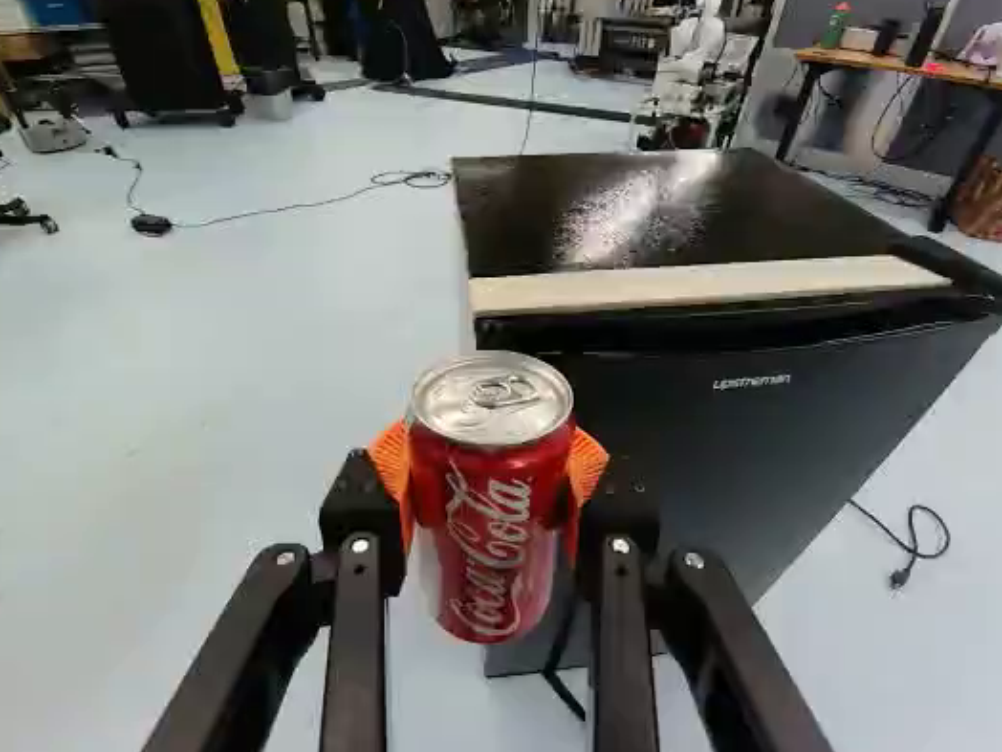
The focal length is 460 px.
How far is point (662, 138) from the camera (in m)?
2.857
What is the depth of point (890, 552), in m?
1.070
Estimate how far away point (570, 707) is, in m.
0.793
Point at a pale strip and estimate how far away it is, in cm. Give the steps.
Position in the image: (681, 286)
Edge pixels: (471, 297), (930, 272)
Size in pixels = √((930 − 471)² + (297 − 272)²) = 460 px
Physical size ≈ 42.5 cm
Depth = focal length × physical size / size in pixels = 460 × 42.5 / 460 = 42.5 cm
